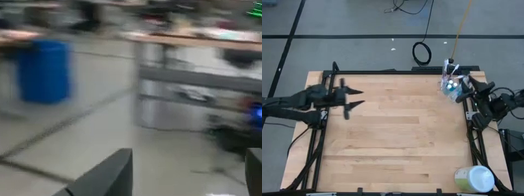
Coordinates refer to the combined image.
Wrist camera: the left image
**Can I get the width of the blue barrel located at x=43, y=70?**
about 0.53 meters

